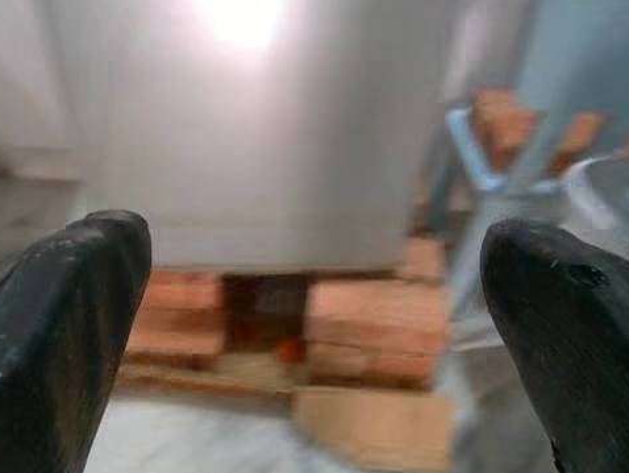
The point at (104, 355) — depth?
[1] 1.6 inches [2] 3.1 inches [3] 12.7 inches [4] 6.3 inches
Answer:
[2]
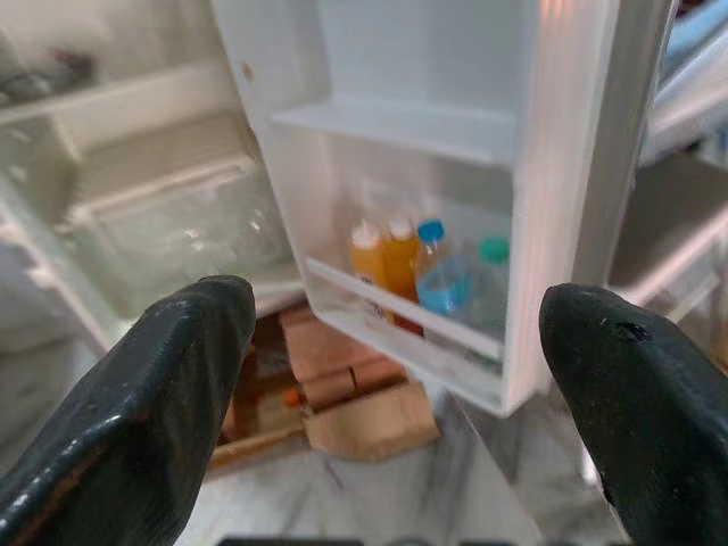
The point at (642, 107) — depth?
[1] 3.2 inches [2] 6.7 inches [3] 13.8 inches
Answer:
[3]
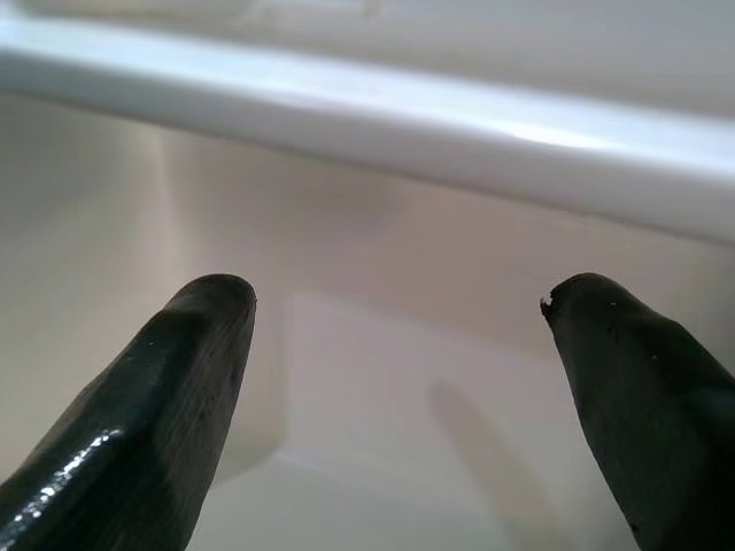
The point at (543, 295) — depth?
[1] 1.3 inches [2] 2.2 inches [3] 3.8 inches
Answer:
[3]
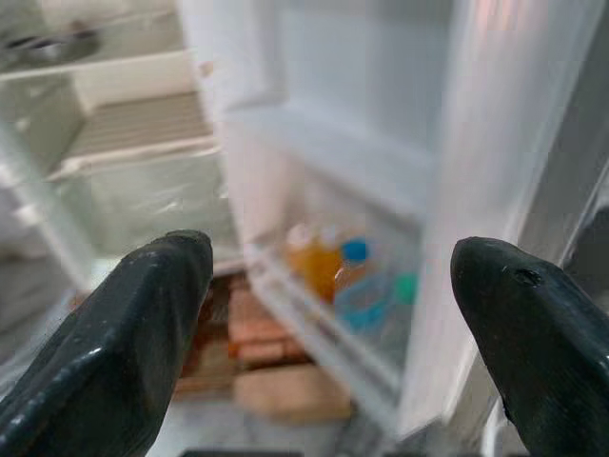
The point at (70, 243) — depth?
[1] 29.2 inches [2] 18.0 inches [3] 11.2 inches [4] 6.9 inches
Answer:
[1]
